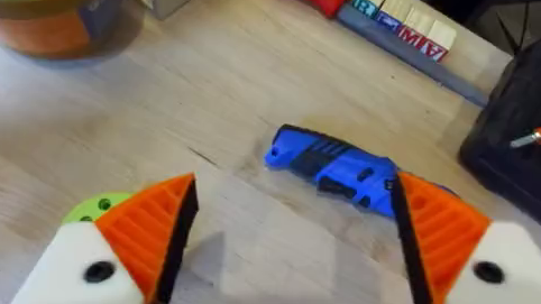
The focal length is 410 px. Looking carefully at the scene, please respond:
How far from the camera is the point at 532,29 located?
1.236 metres

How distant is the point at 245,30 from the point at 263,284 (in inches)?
10.31

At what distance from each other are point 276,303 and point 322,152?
0.139m

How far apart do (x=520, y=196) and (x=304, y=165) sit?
228 mm

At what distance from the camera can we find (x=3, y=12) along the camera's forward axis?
0.311 meters

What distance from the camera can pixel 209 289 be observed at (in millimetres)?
348

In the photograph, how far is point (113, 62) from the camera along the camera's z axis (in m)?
0.407

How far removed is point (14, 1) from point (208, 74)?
170 millimetres

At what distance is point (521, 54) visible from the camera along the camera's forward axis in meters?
0.451

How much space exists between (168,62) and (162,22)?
0.047 m

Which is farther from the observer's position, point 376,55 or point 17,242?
point 376,55

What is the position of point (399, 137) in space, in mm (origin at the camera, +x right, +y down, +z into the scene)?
(136, -15, 430)

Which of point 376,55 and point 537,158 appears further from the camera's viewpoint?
point 376,55

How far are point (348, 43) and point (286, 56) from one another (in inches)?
2.98

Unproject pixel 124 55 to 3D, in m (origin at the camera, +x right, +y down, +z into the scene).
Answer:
(-0.143, -0.095, 0.411)

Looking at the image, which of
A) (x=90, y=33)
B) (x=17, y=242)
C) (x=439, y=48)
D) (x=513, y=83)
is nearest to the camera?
(x=17, y=242)

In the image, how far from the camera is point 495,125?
0.389 meters

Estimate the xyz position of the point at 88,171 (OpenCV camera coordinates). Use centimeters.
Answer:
(-16.0, 1.7, 36.7)

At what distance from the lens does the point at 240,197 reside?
380 mm

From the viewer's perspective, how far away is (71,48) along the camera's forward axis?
1.234 feet

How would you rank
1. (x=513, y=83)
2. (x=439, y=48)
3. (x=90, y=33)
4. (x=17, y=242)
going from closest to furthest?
(x=17, y=242) → (x=90, y=33) → (x=513, y=83) → (x=439, y=48)

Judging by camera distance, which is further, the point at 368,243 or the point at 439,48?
the point at 439,48

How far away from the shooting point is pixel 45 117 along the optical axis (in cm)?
37.7
